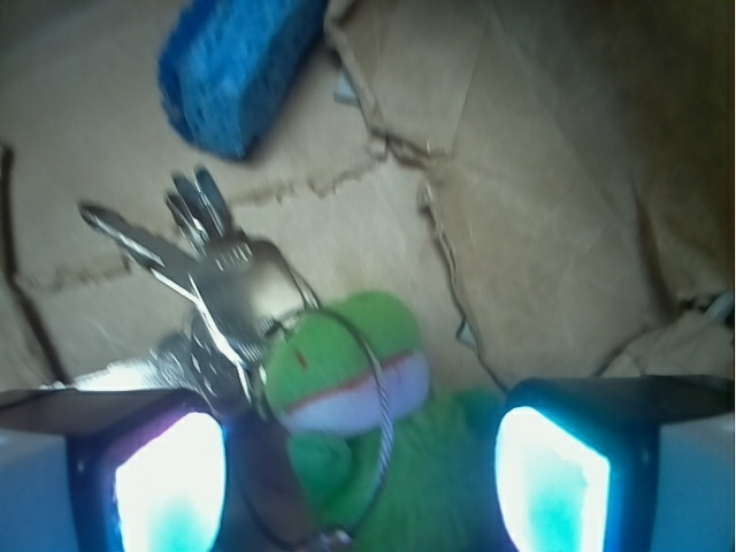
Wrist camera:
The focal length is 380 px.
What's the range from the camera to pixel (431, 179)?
0.106 m from the camera.
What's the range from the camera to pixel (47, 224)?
0.092 m from the camera.
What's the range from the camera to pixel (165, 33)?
0.102 m from the camera.
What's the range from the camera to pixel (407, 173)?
0.109 m from the camera.
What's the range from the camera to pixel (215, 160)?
0.102 m from the camera.
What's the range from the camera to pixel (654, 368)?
0.092 m from the camera.
